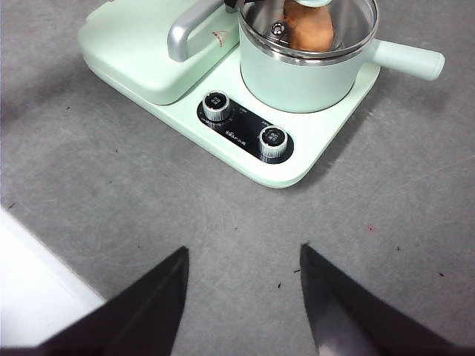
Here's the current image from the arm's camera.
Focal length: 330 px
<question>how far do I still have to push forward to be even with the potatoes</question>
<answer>Ignoring sideways offset, the potatoes are ahead of the fingertips along the tool axis by 12 inches.</answer>
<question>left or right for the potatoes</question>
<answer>The potatoes are positioned to the gripper's right.</answer>
